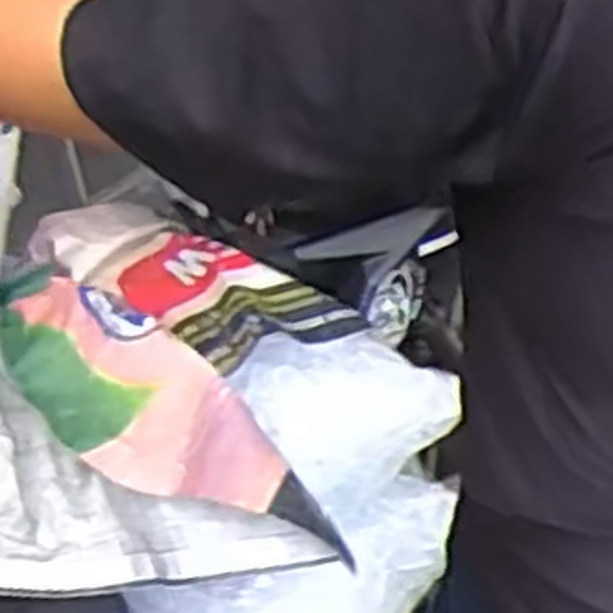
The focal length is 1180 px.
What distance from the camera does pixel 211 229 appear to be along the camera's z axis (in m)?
1.434

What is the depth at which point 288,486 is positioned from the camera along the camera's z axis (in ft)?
3.653

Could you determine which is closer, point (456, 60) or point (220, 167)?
point (456, 60)

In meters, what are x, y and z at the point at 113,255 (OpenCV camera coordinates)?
(-0.228, -0.061, 1.426)

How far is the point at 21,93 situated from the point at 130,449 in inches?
22.35

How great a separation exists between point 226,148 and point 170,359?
0.621 metres

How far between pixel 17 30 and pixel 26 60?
0.057 ft

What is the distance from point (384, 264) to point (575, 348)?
0.765m

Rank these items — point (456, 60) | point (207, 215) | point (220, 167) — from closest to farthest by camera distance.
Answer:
point (456, 60) → point (220, 167) → point (207, 215)

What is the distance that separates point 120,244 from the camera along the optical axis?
1442 mm

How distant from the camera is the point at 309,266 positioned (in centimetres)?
136.8

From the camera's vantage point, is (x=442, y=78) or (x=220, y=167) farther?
(x=220, y=167)

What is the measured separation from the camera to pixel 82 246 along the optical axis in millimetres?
1430

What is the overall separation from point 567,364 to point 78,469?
70.9 centimetres

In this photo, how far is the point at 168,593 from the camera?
1.305m

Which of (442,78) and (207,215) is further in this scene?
(207,215)

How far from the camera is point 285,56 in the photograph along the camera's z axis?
23.30 inches

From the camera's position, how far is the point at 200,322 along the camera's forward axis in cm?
129.2

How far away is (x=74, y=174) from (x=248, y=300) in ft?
3.245

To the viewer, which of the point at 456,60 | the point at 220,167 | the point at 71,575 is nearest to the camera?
the point at 456,60

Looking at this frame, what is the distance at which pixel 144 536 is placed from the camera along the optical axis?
120.4 cm

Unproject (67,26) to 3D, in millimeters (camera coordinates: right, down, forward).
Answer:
(-129, -152, 650)

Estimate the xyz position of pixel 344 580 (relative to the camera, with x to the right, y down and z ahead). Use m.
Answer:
(0.042, 0.298, 1.286)
